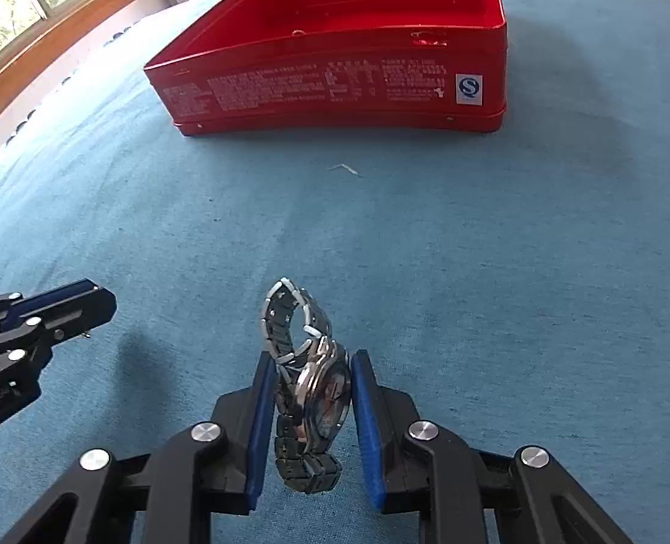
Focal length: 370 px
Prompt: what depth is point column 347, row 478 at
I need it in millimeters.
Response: 124

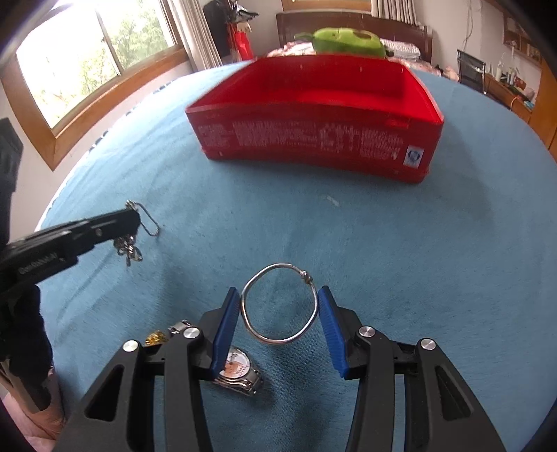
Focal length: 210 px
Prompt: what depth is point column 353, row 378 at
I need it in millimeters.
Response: 64

